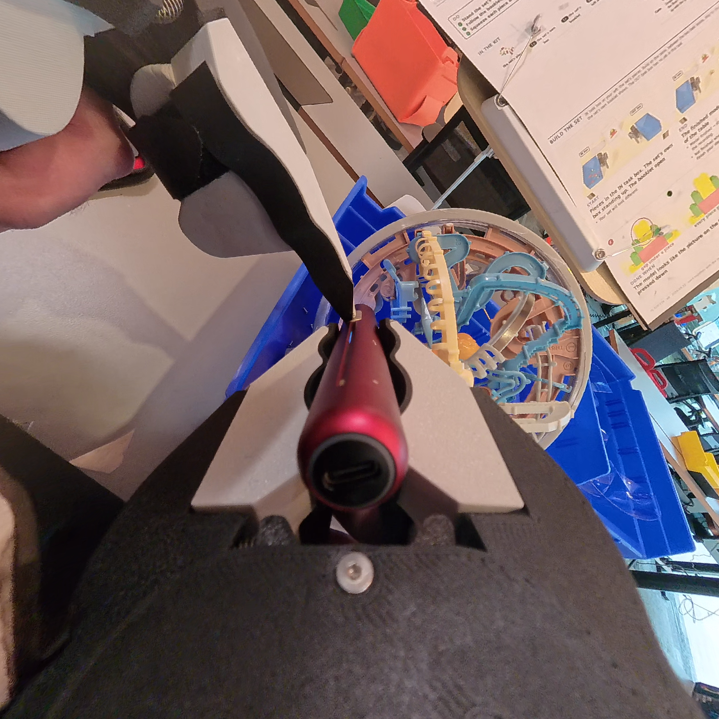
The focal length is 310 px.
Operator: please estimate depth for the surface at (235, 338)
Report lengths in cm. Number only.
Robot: 24.0
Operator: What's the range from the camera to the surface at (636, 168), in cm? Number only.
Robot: 33.7
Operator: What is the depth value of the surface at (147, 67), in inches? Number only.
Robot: 3.4
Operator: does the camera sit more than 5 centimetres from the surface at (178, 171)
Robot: Yes
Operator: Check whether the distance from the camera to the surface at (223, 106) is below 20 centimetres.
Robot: Yes
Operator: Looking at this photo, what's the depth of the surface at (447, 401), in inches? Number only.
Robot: 3.5
